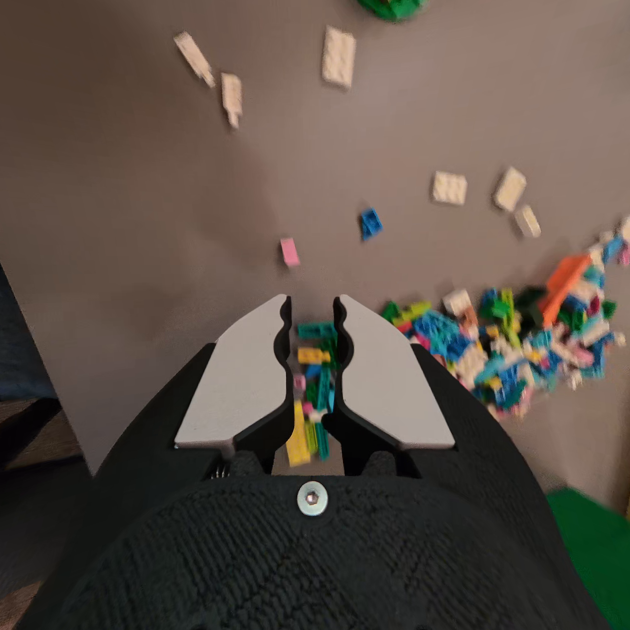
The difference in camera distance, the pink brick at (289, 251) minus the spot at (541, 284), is -6.0 centimeters.
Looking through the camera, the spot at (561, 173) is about 21.0 centimeters away.
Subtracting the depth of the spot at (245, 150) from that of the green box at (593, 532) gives 8.2 centimeters.
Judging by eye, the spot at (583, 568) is 20.9 centimeters from the camera.
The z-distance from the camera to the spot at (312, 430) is 19.6 centimeters.
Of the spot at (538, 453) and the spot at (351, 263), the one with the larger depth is the spot at (538, 453).
